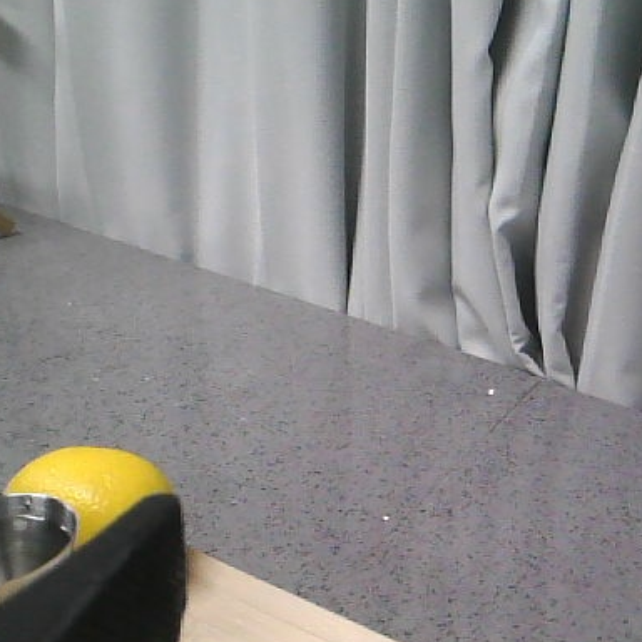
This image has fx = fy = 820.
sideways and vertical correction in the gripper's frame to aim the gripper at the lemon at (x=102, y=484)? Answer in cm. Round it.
Left 15 cm, down 13 cm.
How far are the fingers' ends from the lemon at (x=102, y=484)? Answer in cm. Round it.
31 cm.
